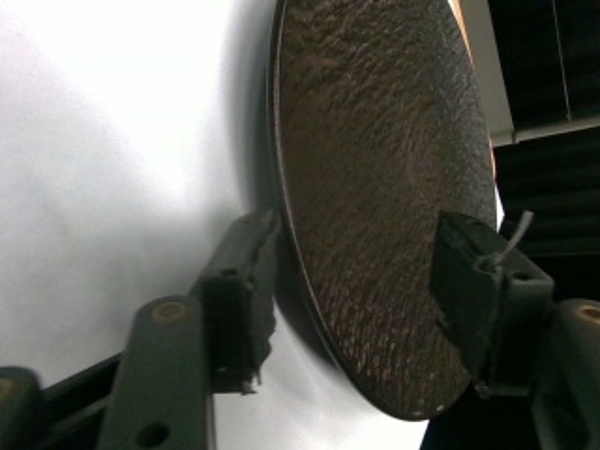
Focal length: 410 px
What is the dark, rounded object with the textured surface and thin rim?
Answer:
A plate or shallow dish.
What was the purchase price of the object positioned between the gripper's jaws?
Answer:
The photo does not show what the object cost.
Please tell me whether point (293, 396) or the plate located at (377, 120) is farther from the camera.
Answer:
The plate located at (377, 120).
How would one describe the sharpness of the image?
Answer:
Somewhat soft and slightly blurry.
